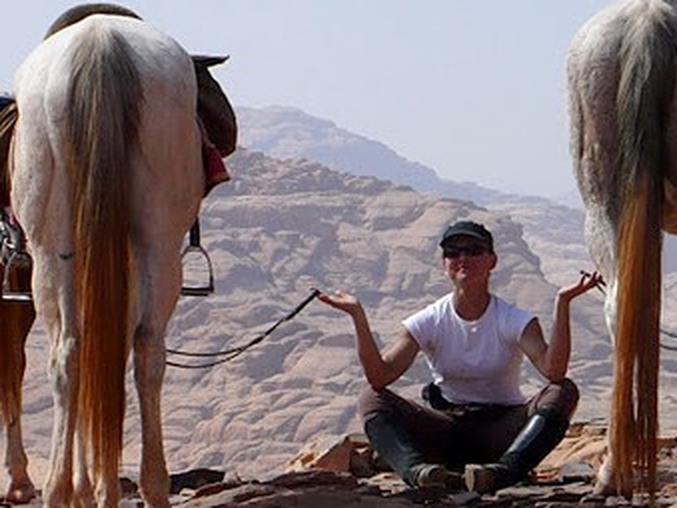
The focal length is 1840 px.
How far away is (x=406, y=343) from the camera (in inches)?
348

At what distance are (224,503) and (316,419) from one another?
48.6 metres

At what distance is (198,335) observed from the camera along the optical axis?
2688 inches

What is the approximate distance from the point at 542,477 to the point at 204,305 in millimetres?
62882

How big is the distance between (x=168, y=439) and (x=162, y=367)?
50791 mm

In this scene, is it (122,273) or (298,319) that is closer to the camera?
(122,273)

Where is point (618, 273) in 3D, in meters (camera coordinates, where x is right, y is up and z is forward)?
(1.14, -0.08, 7.43)

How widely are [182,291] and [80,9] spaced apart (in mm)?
1445

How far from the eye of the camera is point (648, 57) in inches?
293

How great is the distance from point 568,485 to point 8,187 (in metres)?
3.01

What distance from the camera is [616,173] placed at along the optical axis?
7.57 m

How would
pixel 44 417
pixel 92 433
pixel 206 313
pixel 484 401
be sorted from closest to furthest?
1. pixel 92 433
2. pixel 484 401
3. pixel 44 417
4. pixel 206 313

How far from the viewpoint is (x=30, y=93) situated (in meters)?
7.73

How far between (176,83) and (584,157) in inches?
68.7

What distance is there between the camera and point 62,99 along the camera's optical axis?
7.53m

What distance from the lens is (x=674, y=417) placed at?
13833 millimetres

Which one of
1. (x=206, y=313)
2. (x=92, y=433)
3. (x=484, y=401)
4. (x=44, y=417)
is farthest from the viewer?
(x=206, y=313)

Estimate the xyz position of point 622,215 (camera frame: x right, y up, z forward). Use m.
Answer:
(1.15, 0.16, 7.44)

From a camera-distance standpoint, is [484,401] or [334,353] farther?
[334,353]

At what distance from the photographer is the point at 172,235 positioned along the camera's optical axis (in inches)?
302

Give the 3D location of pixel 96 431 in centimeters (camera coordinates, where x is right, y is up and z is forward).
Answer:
(-95, -69, 727)

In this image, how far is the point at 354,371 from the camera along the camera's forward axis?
63476 millimetres

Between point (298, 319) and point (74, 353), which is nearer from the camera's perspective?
point (74, 353)
